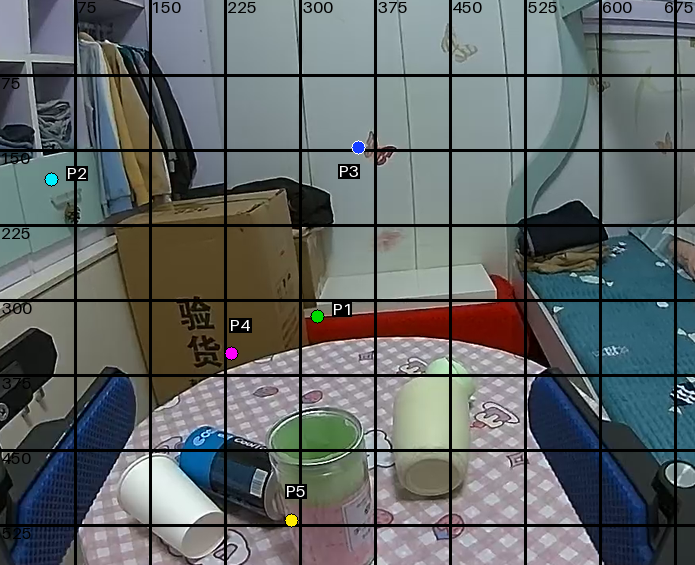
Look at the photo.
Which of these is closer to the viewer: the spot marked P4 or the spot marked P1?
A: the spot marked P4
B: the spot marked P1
A

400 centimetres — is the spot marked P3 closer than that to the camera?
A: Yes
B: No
A

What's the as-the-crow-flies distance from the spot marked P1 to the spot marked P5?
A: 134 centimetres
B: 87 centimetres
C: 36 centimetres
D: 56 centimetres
A

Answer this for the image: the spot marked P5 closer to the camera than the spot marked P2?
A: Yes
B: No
A

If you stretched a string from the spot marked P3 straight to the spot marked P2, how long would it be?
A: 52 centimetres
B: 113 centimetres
B

